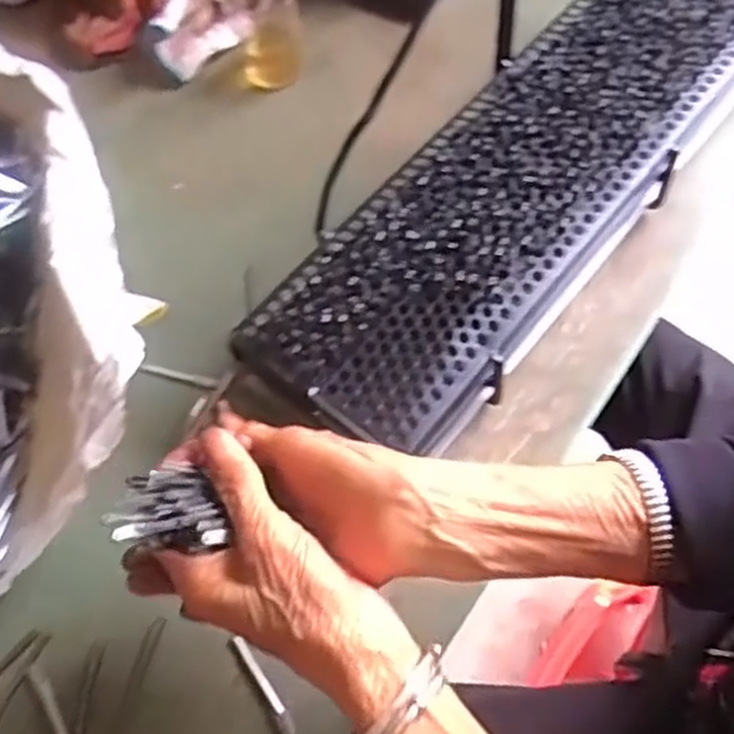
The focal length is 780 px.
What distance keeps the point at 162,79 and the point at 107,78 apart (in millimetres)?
49

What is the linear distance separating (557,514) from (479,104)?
0.33m

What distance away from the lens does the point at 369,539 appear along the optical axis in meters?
0.36

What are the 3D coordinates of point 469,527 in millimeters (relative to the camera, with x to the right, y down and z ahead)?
(48, 74, 363)

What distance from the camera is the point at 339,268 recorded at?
1.633 ft

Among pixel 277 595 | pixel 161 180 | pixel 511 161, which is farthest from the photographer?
pixel 161 180

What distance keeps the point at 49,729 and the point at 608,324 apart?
443mm

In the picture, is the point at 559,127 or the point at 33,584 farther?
the point at 559,127

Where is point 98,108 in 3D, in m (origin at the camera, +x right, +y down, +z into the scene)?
(-0.243, -0.234, 0.697)

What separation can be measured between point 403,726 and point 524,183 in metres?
0.35

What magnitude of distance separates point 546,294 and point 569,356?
0.07m

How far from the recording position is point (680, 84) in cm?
55.5

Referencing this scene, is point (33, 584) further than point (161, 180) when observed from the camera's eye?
No

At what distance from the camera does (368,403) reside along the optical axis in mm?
467

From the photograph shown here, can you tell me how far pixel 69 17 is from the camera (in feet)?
2.51

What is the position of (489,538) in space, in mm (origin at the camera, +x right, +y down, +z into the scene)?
(57, 80, 364)

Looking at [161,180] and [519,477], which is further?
[161,180]

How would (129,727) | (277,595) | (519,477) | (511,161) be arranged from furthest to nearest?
(511,161), (129,727), (519,477), (277,595)

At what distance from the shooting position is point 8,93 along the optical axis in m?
0.66

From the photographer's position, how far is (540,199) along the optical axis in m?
0.51

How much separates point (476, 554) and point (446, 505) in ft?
0.09

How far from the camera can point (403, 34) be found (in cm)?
72.8

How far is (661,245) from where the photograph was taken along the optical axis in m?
0.58
